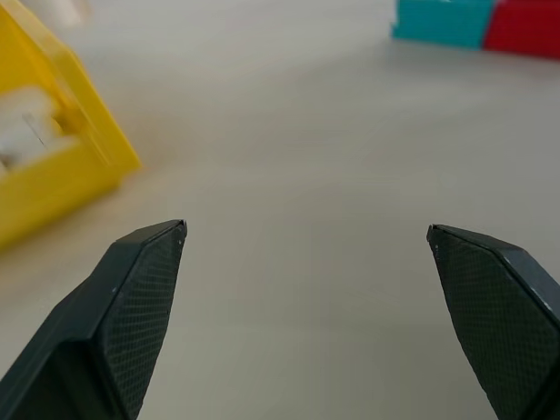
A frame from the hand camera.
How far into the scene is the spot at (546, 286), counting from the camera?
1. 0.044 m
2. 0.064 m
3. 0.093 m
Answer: 2
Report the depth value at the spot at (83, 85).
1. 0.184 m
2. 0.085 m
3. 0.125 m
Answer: 1
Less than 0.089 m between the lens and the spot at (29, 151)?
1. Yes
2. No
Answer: 2
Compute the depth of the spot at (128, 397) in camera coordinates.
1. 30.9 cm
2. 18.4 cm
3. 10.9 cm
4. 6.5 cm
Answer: 4
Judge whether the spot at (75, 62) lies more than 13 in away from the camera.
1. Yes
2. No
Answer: 2
